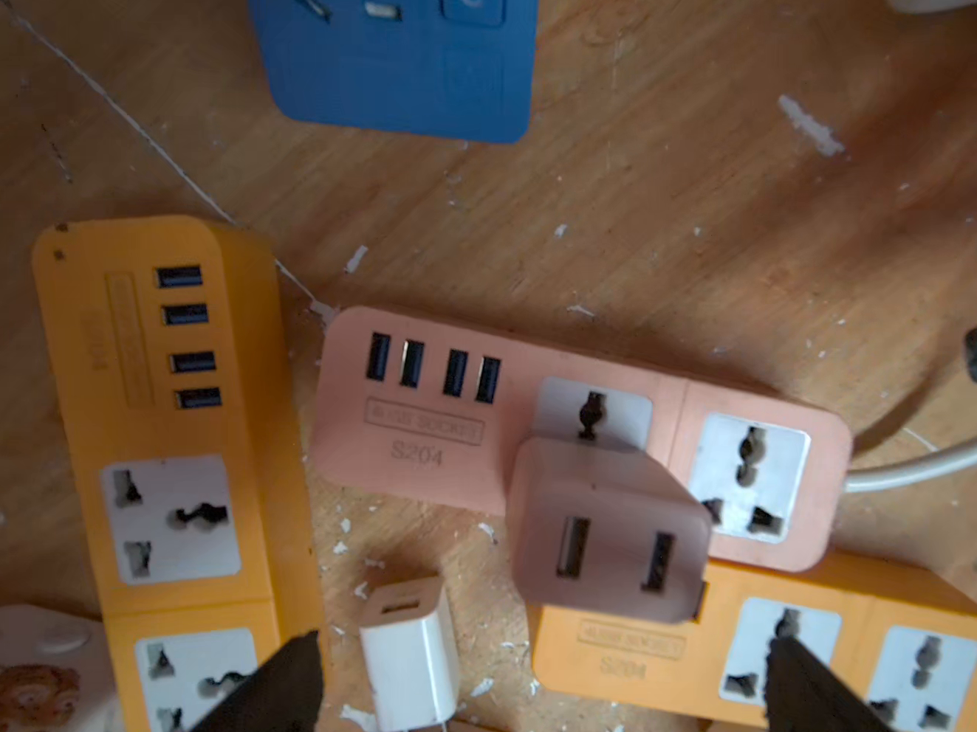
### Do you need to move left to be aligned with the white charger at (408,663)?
yes

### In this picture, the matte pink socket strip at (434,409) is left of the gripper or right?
left

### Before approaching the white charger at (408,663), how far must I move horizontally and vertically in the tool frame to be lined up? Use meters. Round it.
0.04 meters to the left / 0.06 meters down

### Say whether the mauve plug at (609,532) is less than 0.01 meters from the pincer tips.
no

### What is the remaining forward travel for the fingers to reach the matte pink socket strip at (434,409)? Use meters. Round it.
about 0.06 meters

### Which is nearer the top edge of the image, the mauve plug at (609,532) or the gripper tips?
the mauve plug at (609,532)

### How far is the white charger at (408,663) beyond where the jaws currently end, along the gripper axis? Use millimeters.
about 40 millimeters

